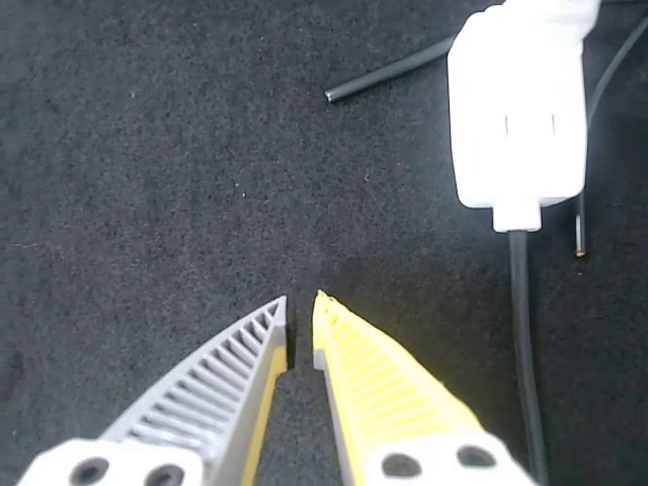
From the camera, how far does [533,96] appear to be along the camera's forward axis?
0.114m

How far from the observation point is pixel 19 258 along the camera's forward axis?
16.1 cm

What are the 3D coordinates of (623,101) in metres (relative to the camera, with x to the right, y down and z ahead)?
(0.090, -0.039, 0.133)

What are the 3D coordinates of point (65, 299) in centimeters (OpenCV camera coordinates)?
(-8.4, 2.1, 15.6)

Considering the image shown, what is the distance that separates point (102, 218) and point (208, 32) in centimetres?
7.3

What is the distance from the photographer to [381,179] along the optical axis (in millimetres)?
142

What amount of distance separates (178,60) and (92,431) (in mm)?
127

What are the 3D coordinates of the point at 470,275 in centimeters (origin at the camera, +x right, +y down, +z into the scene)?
(4.6, 1.1, 13.5)

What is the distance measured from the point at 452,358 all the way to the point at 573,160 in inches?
2.44

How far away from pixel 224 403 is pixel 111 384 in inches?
3.15

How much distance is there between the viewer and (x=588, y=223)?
5.17 inches

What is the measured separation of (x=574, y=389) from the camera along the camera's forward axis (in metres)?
0.127

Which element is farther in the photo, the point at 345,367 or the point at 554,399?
the point at 554,399

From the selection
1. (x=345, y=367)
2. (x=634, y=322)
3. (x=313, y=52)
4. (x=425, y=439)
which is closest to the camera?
(x=425, y=439)

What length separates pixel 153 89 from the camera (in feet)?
0.523

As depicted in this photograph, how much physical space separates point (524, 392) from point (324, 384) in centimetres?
5.6

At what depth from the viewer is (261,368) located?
9.9cm

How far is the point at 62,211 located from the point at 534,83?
151 mm

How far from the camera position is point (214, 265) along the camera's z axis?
0.148 metres

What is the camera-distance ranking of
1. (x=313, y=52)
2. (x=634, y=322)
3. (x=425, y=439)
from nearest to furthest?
(x=425, y=439) → (x=634, y=322) → (x=313, y=52)

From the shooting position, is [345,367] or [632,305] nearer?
[345,367]

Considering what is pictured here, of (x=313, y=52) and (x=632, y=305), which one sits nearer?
(x=632, y=305)

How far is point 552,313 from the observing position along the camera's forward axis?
13.0cm
